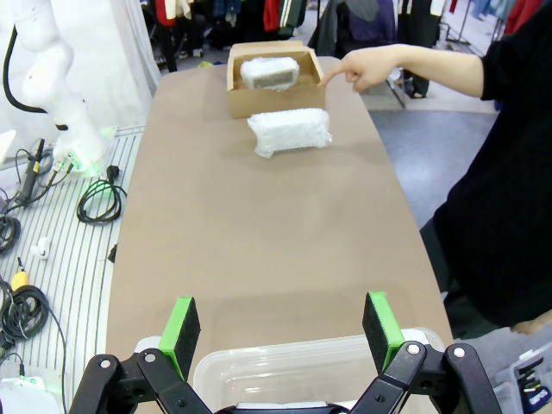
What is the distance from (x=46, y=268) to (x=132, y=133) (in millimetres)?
529

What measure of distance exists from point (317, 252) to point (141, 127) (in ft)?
2.571

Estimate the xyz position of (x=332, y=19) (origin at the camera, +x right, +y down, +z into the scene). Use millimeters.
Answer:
(410, -1423, 1976)

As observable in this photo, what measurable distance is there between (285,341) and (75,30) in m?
1.951

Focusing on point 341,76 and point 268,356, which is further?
point 341,76

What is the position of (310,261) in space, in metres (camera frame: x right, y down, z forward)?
(0.059, 0.084, 0.549)

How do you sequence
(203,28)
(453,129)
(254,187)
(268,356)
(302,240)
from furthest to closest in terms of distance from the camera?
1. (203,28)
2. (453,129)
3. (254,187)
4. (302,240)
5. (268,356)

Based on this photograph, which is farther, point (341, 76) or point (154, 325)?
point (341, 76)

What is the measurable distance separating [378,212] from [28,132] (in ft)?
7.441

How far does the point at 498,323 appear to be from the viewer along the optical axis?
562 millimetres

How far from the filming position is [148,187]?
65.8cm

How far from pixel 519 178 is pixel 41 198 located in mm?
1261

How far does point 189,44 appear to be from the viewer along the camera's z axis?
2666mm

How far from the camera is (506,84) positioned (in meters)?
0.442

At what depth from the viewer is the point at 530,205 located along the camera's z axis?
0.415m

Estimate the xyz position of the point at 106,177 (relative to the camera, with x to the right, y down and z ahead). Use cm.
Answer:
(-51.8, -11.2, 86.1)

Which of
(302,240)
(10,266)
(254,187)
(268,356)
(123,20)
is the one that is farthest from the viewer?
(123,20)

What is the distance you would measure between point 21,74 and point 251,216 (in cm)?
188.3

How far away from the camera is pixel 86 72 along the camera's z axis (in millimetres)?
1598

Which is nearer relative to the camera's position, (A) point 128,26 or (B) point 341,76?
(B) point 341,76

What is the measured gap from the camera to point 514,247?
0.463 meters

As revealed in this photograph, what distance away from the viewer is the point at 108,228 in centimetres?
75.7

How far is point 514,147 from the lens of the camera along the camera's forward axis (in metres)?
0.441
